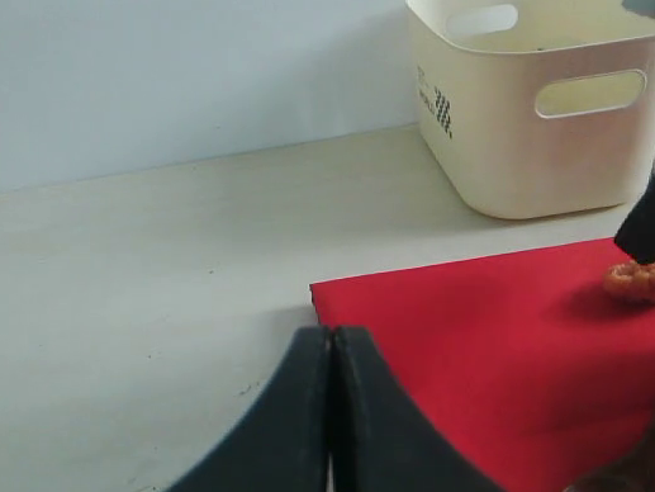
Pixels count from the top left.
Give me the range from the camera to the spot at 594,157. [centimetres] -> ~48.6 centimetres
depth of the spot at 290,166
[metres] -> ~0.656 metres
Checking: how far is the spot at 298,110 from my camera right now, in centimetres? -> ~68.8 centimetres
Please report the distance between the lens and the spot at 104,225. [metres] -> ~0.593 metres
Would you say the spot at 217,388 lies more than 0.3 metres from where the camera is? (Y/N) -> Y
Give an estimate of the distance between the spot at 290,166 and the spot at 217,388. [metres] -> ~0.314 metres
